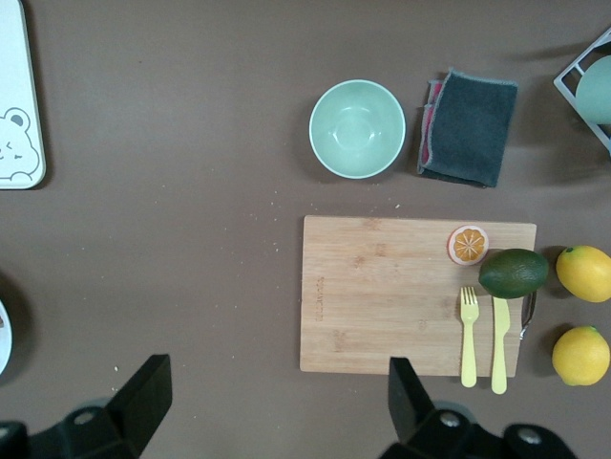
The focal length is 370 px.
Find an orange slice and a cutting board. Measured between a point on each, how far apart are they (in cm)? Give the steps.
Orange slice: pixel (468, 243), depth ≈ 51.7 cm
Cutting board: pixel (383, 282), depth ≈ 53.5 cm
Gap in the image plane ≈ 12.9 cm
Depth gap = 53.5 - 51.7 = 1.8 cm
Total distance = √(gap in the image plane² + depth gap²) = √(12.9² + 1.8²) = 13.0 cm
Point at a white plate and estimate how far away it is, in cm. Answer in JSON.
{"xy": [5, 324], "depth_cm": 53.7}
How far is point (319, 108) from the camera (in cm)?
46.6
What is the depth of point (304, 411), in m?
0.589
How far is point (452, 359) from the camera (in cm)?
55.4
